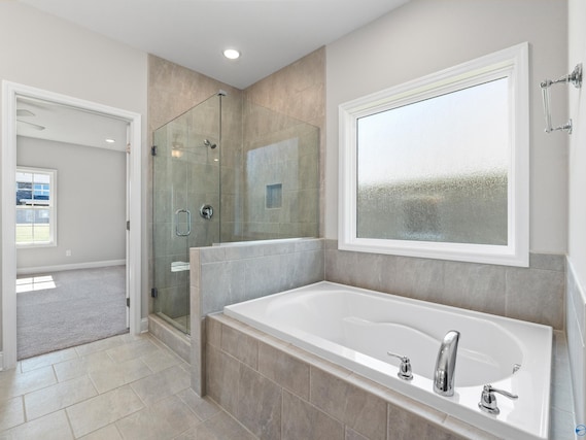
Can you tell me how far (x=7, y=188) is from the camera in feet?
6.71

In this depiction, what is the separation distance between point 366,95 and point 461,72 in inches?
27.5

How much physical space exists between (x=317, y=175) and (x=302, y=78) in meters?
1.02

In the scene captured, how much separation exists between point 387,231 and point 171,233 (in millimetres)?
1937

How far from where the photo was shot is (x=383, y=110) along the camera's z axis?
240cm

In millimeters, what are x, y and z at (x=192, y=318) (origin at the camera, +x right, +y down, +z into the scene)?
(-655, 641, 1873)

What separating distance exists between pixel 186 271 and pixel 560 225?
2.58 meters

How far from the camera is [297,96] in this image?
2.96 metres

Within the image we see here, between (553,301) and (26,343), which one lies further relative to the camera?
(26,343)

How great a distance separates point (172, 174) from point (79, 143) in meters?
4.58

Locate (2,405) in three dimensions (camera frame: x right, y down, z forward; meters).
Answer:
(-1.67, 1.06, 1.64)

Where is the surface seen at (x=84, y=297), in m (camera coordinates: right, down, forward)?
(-2.75, 1.02, 3.79)

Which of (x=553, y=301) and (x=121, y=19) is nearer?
(x=553, y=301)

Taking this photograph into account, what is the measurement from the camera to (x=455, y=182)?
2048mm

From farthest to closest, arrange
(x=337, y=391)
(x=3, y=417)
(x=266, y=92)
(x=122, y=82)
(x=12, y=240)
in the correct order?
(x=266, y=92) > (x=122, y=82) > (x=12, y=240) > (x=3, y=417) > (x=337, y=391)

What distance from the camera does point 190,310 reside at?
1.99m

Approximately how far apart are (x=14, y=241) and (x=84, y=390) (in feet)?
4.01

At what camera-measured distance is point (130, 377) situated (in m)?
1.95

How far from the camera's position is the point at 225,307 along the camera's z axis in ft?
5.95

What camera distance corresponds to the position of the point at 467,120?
6.58 ft

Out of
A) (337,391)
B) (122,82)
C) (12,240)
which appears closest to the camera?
(337,391)

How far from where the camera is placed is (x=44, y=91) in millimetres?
2215

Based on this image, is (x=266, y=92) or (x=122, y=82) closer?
(x=122, y=82)
